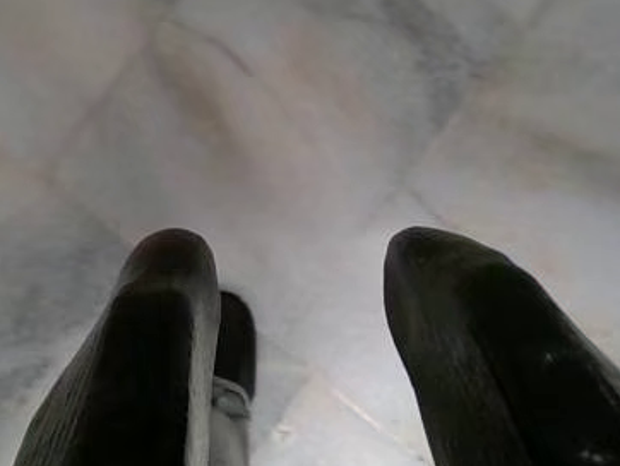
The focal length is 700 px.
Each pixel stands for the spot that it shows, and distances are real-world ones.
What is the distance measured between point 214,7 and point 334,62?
5.04 inches

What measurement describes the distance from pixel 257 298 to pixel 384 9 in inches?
11.90

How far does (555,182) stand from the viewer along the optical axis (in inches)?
26.72

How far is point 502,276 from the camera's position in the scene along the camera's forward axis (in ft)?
0.255

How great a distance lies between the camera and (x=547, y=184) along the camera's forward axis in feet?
2.225

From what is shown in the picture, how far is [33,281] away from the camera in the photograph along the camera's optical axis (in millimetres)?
636

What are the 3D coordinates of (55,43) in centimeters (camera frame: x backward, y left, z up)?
(-64.8, 24.8, 18.5)

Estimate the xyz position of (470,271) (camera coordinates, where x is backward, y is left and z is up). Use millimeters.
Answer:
(-81, -18, -4)

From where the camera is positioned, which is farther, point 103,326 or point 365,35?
point 365,35

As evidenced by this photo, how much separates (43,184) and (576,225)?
1.655 feet

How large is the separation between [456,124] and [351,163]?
106 millimetres

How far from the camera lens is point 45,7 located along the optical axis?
0.648m

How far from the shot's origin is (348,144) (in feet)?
2.185

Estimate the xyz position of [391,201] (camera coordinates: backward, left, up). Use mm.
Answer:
(-667, -75, 30)

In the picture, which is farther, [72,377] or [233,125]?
[233,125]

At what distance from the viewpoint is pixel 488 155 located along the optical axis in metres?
0.675

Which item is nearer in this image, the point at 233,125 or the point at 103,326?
the point at 103,326

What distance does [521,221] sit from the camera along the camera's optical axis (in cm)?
67.5

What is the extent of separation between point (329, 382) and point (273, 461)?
0.293 feet

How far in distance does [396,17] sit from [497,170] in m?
0.174

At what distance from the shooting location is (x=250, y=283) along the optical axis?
25.71 inches
